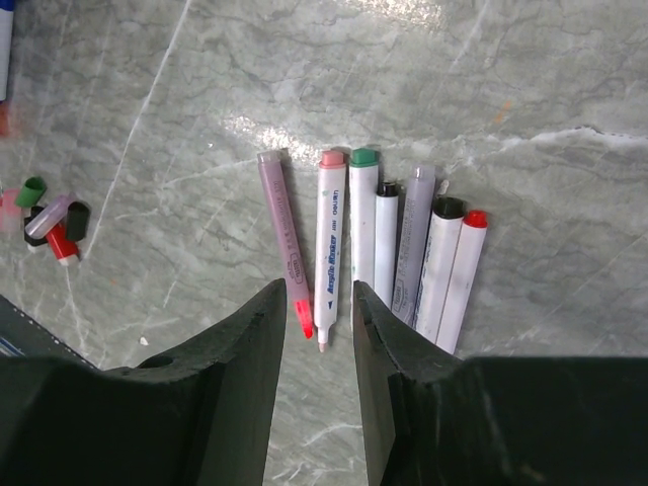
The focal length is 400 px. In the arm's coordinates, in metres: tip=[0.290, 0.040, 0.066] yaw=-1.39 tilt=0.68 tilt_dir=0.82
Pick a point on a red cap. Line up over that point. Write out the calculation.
Red cap: pixel (64, 248)
Where the gripper would land: (363, 250)
Gap right in the image ≈ -0.246 m
Gap up in the image ≈ -0.041 m
Image right, in the arm's axes = (cos(yaw), sin(yaw)) = (cos(-1.39), sin(-1.39)) = (0.180, -0.984)
Image up, in the arm's axes = (-sin(yaw), cos(yaw)) = (0.984, 0.180)
Move = gap right × image right + gap up × image up = -0.246 × (0.180, -0.984) + (-0.041) × (0.984, 0.180) = (-0.085, 0.235) m
New position = tip + move = (0.290, 0.040) + (-0.085, 0.235) = (0.205, 0.275) m
Length of the move = √((-0.085)² + 0.235²) = 0.250 m
Already lined up (within 0.02 m)? 0.250 ≥ 0.02, so no
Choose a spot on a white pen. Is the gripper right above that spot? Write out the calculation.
White pen: pixel (331, 177)
Where the gripper would land: (363, 250)
Gap right in the image ≈ -0.016 m
Gap up in the image ≈ 0.032 m
Image right, in the arm's axes = (cos(yaw), sin(yaw)) = (cos(-1.39), sin(-1.39)) = (0.180, -0.984)
Image up, in the arm's axes = (-sin(yaw), cos(yaw)) = (0.984, 0.180)
Move = gap right × image right + gap up × image up = -0.016 × (0.180, -0.984) + 0.032 × (0.984, 0.180) = (0.029, 0.022) m
New position = tip + move = (0.290, 0.040) + (0.029, 0.022) = (0.319, 0.062) m
Length of the move = √(0.029² + 0.022²) = 0.036 m
Lined up (within 0.02 m)? 0.036 ≥ 0.02, so no
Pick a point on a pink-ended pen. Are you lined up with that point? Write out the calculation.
Pink-ended pen: pixel (270, 172)
Where the gripper would land: (363, 250)
Gap right in the image ≈ -0.051 m
Gap up in the image ≈ 0.032 m
Image right, in the arm's axes = (cos(yaw), sin(yaw)) = (cos(-1.39), sin(-1.39)) = (0.180, -0.984)
Image up, in the arm's axes = (-sin(yaw), cos(yaw)) = (0.984, 0.180)
Move = gap right × image right + gap up × image up = -0.051 × (0.180, -0.984) + 0.032 × (0.984, 0.180) = (0.022, 0.056) m
New position = tip + move = (0.290, 0.040) + (0.022, 0.056) = (0.312, 0.096) m
Length of the move = √(0.022² + 0.056²) = 0.060 m
Lined up (within 0.02 m)? 0.060 ≥ 0.02, so no
